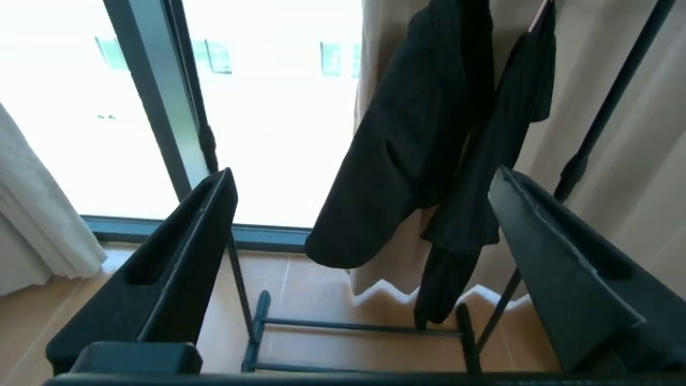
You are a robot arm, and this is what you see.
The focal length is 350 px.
I'd like the distance from the camera to the spot at pixel 283,251. Measure in m. Round it. Use a full sentence. From where the picture was taken, the spot at pixel 283,251 is about 1.5 m away.
From the camera, how far is the spot at pixel 225,369? Measure in m. Round it. Use a full sentence. The camera sees the spot at pixel 225,369 at a depth of 1.2 m.
how far the spot at pixel 393,212 from the spot at pixel 283,251
Measure in m. Round it. Use a full sentence. The spot at pixel 393,212 and the spot at pixel 283,251 are 1.0 m apart.
Quick one: the spot at pixel 532,323 nearer the lens than the spot at pixel 548,140? Write 1 for yes and 0 for no. 0
Please tell me the depth of the spot at pixel 242,329 as seen from the camera. Measure in m. Round it. Use a full sentence. The camera sees the spot at pixel 242,329 at a depth of 1.3 m.
Depth reading at the spot at pixel 393,212? Measure in m. Round it. Use a full sentence. The camera depth at the spot at pixel 393,212 is 0.6 m.
Camera distance of the spot at pixel 302,340? Measure in m. Round it. Use a full sentence. In camera coordinates, the spot at pixel 302,340 has a depth of 1.3 m.
